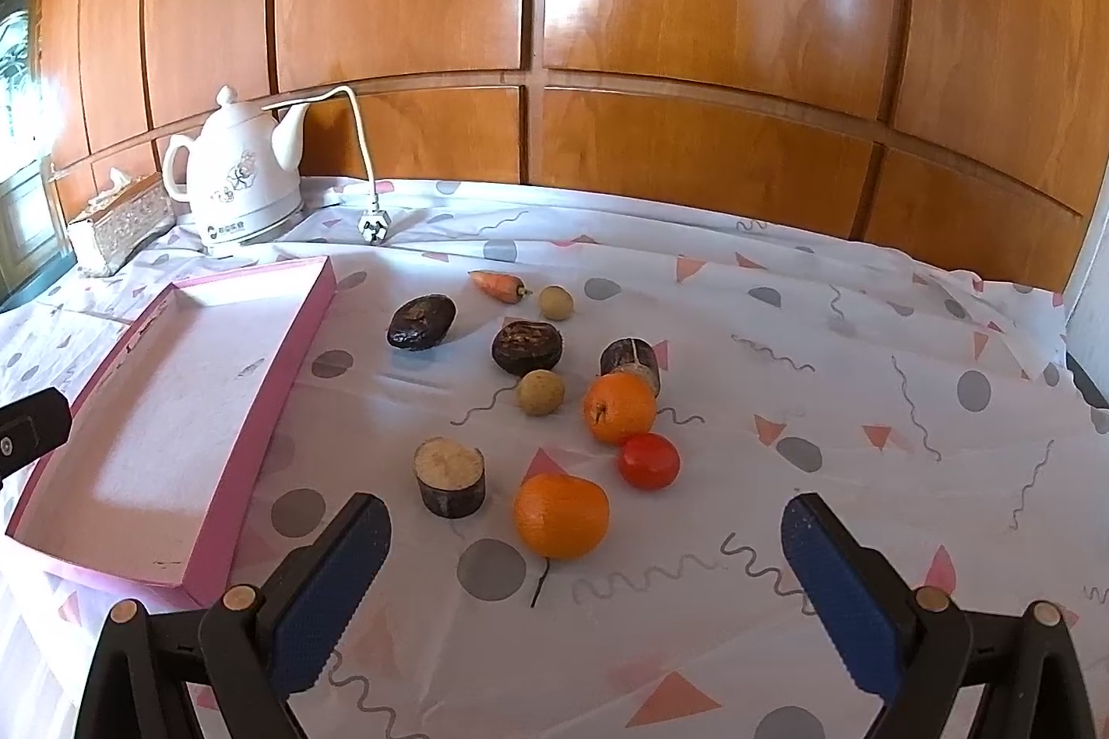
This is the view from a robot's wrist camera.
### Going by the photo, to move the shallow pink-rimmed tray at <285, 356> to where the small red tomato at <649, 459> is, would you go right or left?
right

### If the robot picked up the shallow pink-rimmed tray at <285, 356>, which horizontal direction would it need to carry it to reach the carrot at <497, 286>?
right

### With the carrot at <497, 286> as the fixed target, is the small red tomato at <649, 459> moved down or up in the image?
up

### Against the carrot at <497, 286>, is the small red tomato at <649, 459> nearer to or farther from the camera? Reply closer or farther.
closer

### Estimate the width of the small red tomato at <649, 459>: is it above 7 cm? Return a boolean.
false

